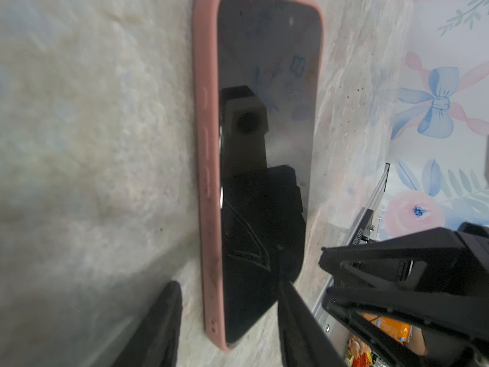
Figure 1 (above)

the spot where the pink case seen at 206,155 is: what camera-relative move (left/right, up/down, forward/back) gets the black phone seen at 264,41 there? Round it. left: 2 centimetres, down: 4 centimetres and back: 0 centimetres
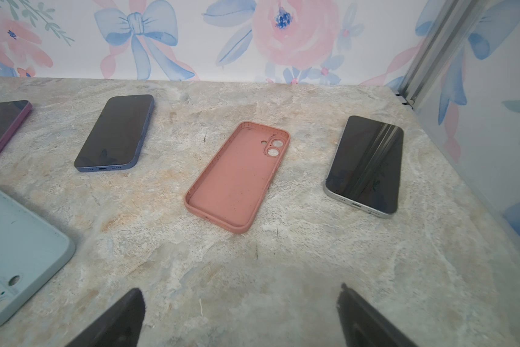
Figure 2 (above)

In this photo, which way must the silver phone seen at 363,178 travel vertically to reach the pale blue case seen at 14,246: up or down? down
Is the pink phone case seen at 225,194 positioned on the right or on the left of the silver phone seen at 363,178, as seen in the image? left
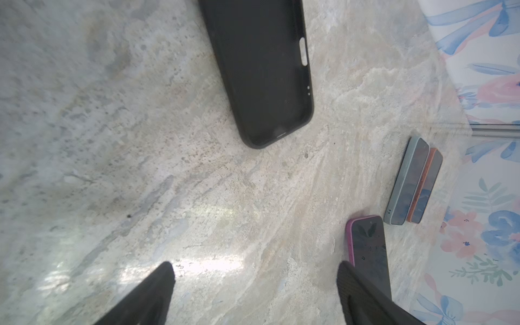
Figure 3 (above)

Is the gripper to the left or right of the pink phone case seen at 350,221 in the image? left
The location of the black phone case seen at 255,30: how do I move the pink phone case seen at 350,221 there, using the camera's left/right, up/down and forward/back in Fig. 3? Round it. left: 13 centimetres, up: 16 centimetres and back: 12 centimetres
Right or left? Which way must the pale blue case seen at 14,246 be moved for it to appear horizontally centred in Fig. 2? right
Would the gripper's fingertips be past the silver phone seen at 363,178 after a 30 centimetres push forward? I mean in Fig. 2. yes
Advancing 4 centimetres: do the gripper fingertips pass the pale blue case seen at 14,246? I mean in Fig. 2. no
